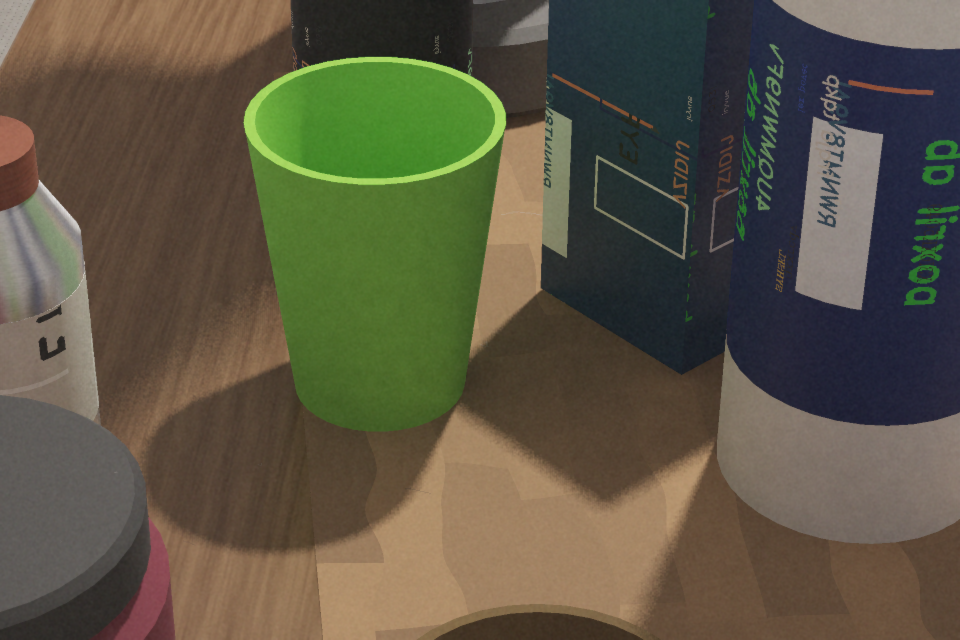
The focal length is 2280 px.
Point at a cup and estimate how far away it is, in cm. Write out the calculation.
Position in the image: (377, 241)
Endpoints: (362, 57), (433, 419)
Size in pixels = √((433 − 362)² + (419 − 57)²) = 369 px
Physical size ≈ 10.7 cm
Distance = focal length × physical size / size in pixels = 2280 × 10.7 / 369 = 66.1 cm
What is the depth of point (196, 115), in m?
0.814
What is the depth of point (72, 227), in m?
0.611
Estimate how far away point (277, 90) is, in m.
0.644
